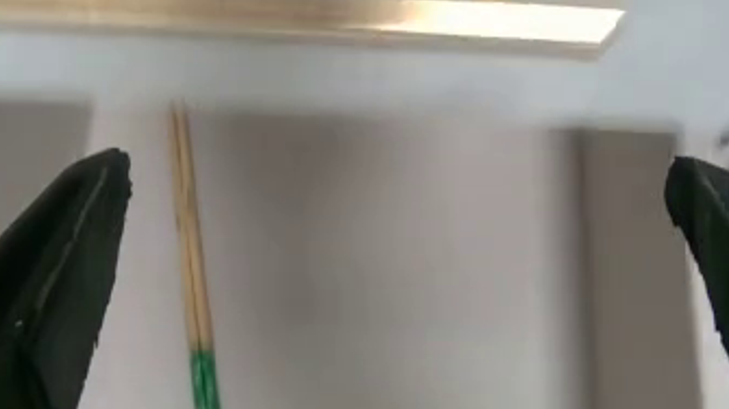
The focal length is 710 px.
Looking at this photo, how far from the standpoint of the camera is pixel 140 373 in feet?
1.34

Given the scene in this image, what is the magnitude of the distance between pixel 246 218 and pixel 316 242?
4.5cm

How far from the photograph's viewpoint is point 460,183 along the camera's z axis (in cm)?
43.7

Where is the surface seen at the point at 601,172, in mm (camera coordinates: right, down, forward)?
(131, -18, 398)

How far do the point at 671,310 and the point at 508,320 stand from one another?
126 millimetres

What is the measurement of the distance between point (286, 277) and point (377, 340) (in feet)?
0.21

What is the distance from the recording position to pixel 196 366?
410 mm

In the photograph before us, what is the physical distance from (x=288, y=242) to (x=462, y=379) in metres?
0.13

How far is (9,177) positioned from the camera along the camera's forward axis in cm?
33.7

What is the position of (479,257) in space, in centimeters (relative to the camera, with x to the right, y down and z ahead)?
(6.8, 3.2, 42.6)

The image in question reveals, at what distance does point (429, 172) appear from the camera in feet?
1.44

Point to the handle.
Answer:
(290,14)

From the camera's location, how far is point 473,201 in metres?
0.43

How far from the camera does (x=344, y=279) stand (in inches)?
16.68

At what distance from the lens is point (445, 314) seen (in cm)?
41.8
